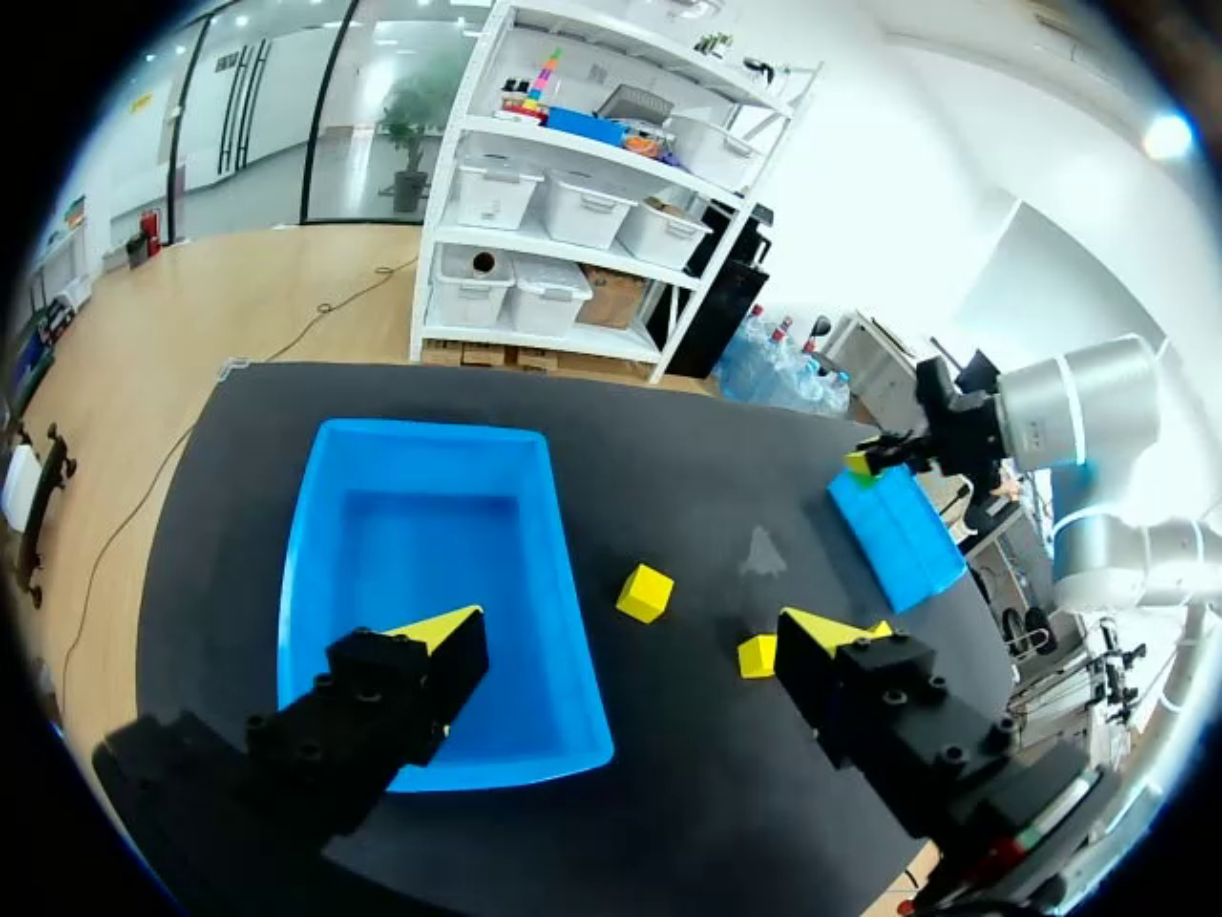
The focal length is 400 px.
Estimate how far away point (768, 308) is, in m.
2.373
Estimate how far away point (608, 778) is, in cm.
20.8
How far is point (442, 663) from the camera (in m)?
0.080
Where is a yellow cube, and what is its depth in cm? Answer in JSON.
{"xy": [646, 591], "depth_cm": 29.0}
